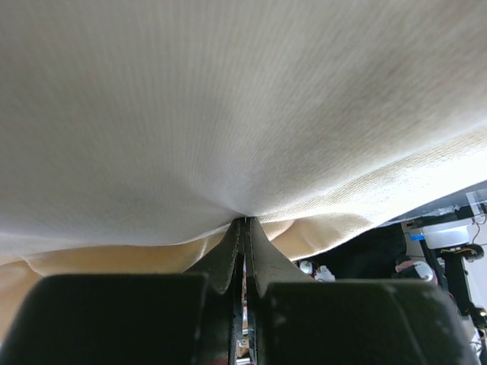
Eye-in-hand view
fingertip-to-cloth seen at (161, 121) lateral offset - Left: 2.2 cm.
